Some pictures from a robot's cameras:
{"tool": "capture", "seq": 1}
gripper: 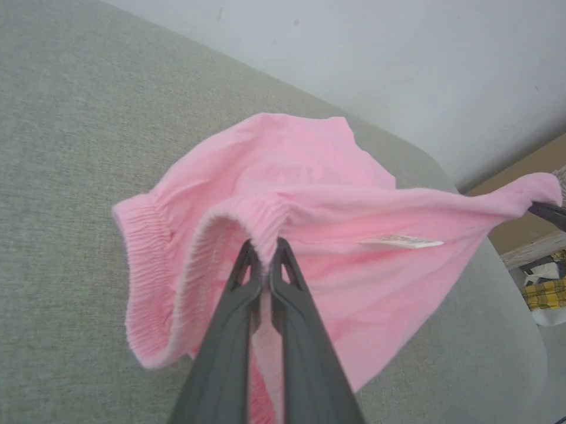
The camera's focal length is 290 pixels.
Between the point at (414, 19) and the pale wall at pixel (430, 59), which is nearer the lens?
the point at (414, 19)

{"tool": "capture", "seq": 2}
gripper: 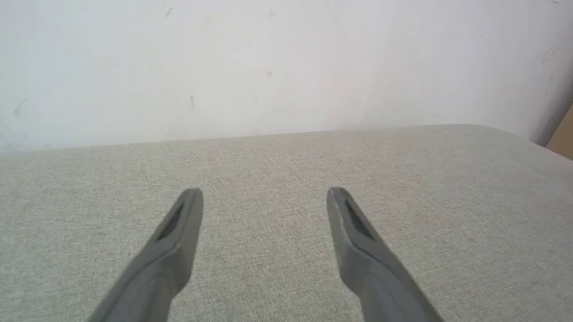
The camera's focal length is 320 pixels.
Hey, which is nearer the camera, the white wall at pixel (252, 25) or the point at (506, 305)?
the point at (506, 305)

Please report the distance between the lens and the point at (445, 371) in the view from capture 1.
11.3 inches

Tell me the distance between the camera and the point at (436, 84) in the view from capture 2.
26.7 inches

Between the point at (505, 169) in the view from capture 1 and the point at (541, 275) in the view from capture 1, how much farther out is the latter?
8.7 inches

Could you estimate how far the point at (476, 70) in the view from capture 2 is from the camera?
27.8 inches

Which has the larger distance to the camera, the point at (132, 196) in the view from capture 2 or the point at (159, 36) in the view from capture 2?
the point at (159, 36) in the view from capture 2

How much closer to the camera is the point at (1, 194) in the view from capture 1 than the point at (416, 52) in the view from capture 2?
18.6 inches

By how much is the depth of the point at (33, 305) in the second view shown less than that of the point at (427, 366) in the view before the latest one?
4.4 inches

